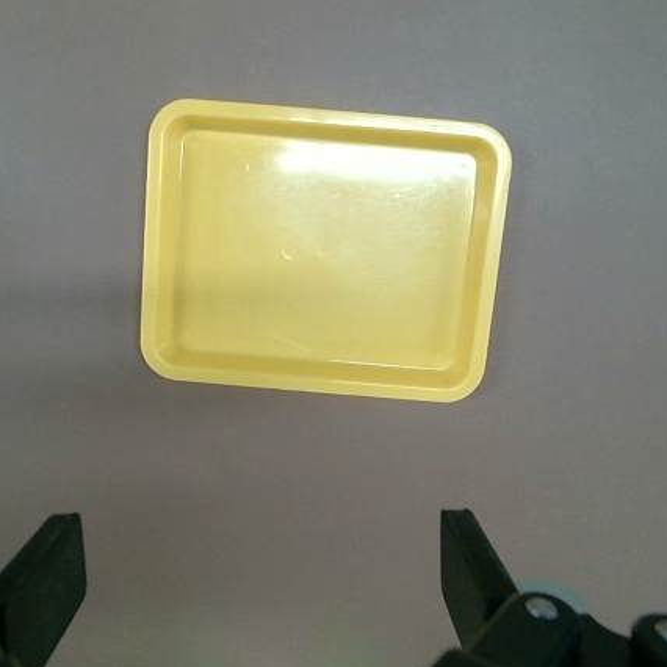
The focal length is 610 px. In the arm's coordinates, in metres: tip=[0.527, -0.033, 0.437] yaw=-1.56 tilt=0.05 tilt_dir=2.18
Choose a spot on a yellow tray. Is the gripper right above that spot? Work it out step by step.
Yellow tray: at (324, 243)
Going straight down, the gripper lands at: (305, 297)
Offset right in the picture ≈ 0.020 m
Offset up in the picture ≈ 0.053 m
Picture right, in the arm's axes = (cos(yaw), sin(yaw)) = (cos(-1.56), sin(-1.56)) = (0.011, -1.000)
Picture up, in the arm's axes = (-sin(yaw), cos(yaw)) = (1.000, 0.011)
Move = offset right * picture right + offset up * picture up = 0.020 * (0.011, -1.000) + 0.053 * (1.000, 0.011) = (0.053, -0.019) m
Goal = tip + move = (0.527, -0.033) + (0.053, -0.019) = (0.580, -0.052) m
Distance to move = sqrt(0.053^2 + (-0.019)^2) = 0.056 m
Lined up (within 0.02 m)? 0.056 >= 0.02, so no
